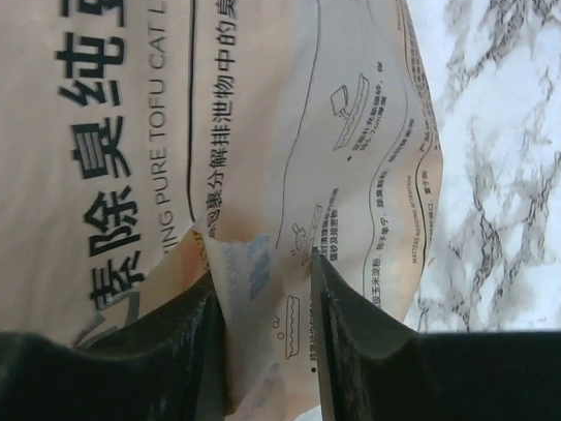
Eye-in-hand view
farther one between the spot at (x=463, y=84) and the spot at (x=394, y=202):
spot at (x=463, y=84)
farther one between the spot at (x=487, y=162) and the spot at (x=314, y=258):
spot at (x=487, y=162)
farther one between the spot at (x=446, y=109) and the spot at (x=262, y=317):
spot at (x=446, y=109)
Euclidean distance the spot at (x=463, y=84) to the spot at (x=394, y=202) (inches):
5.0
